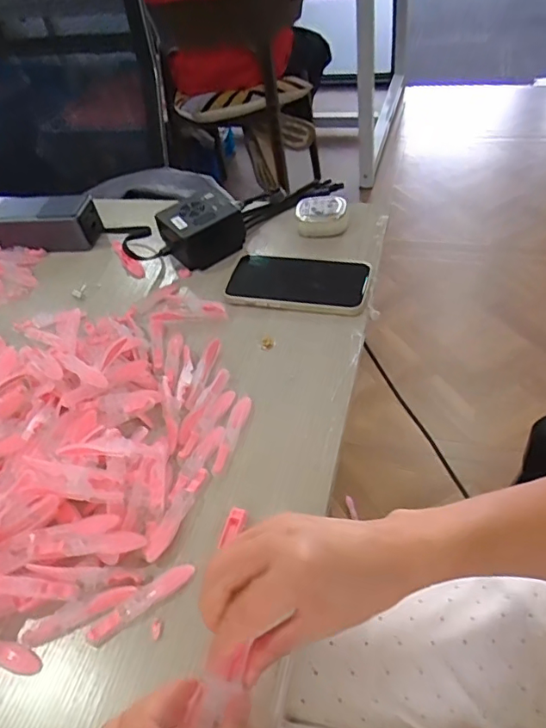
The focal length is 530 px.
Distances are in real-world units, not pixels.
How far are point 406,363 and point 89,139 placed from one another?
122.1cm

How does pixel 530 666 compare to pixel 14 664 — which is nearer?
pixel 14 664

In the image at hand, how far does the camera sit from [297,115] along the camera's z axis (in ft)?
5.879

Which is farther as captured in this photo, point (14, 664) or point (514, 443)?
point (514, 443)

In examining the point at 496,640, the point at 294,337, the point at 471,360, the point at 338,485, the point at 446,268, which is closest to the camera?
the point at 496,640

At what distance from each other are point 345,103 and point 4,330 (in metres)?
2.247

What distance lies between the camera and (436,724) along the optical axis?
0.386m

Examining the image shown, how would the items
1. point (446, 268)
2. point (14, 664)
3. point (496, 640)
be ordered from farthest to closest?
point (446, 268)
point (496, 640)
point (14, 664)

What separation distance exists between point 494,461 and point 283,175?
3.814 feet

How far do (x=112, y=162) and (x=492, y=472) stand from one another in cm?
155.2

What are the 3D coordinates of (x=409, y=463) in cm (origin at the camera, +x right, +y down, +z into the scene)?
(31.7, 23.1, 122.3)

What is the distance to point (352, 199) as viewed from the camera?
6.770 feet

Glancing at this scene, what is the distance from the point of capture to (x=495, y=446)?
4.237ft

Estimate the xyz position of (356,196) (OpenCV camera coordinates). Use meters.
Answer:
(0.329, -0.656, 2.061)

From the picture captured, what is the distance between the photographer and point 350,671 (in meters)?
0.367

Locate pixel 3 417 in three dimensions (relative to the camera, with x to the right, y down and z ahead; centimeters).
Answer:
(-23.5, 4.7, 45.8)

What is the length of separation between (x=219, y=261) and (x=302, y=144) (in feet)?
4.874

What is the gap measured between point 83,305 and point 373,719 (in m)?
0.469

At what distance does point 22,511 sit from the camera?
1.273 ft

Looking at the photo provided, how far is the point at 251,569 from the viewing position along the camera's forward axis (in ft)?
0.884

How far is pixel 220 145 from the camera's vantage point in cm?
204.8

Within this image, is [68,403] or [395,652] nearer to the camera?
[395,652]

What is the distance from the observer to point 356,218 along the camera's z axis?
600 millimetres
